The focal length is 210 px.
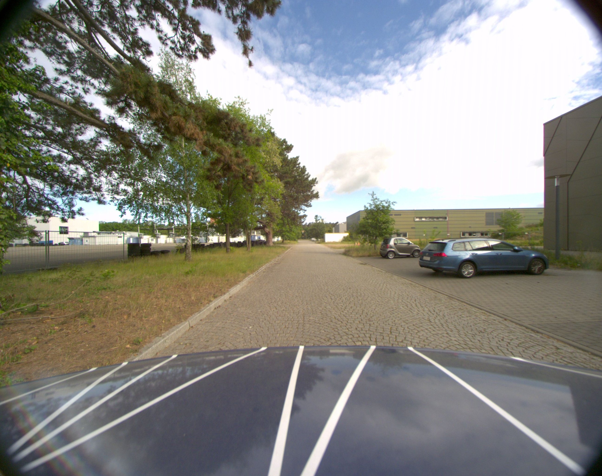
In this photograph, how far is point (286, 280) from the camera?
847cm

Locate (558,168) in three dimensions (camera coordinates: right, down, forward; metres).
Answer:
(19.02, -5.34, 15.67)

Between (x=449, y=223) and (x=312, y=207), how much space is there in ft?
195

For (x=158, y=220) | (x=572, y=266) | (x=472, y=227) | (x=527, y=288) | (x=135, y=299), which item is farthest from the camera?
(x=472, y=227)

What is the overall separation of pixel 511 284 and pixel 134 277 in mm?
13027

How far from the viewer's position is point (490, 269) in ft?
25.5

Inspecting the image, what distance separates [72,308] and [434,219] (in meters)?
81.9

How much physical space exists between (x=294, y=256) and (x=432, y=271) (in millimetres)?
12461

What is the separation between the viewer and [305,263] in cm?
1400

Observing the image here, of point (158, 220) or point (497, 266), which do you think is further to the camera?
point (158, 220)

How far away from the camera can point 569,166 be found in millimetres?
15015

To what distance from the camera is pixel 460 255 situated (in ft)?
25.8

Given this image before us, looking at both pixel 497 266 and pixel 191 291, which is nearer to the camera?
pixel 191 291

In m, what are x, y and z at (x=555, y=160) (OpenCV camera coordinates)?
(19.02, -5.98, 15.89)

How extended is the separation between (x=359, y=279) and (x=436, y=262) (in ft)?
9.68

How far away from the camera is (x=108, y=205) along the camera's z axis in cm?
972

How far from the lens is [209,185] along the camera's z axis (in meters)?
6.53

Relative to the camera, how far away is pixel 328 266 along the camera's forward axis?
12295 millimetres

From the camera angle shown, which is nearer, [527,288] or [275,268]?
[527,288]

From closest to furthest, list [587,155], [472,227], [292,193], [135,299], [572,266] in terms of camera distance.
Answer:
[135,299] < [572,266] < [587,155] < [292,193] < [472,227]

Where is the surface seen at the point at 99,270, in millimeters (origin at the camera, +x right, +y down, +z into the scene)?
(-8030, 1208, 8386)

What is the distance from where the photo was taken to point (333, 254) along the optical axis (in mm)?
20937

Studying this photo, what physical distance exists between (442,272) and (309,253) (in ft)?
50.1
